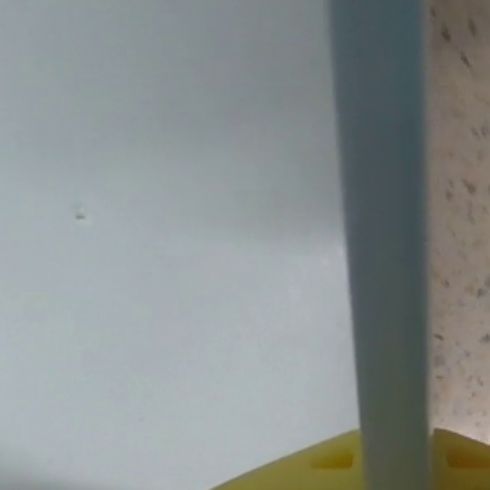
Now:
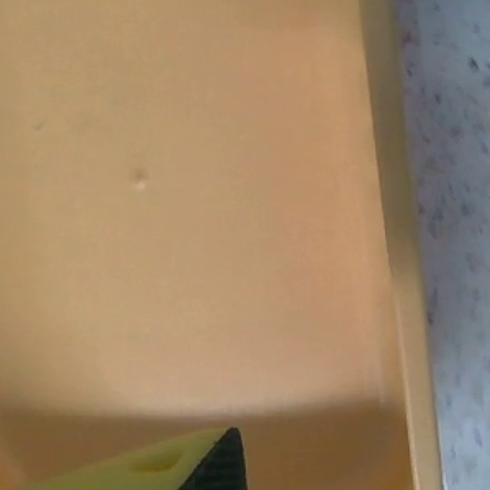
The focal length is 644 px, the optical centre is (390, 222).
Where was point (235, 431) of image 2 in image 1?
on the gripper
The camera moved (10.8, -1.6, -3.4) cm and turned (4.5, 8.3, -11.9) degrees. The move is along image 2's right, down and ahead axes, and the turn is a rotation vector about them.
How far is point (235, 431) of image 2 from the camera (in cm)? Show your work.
Same point in image 1: it moves with the camera, so can't triangulate
Depth by eye ≈ 8.8 cm
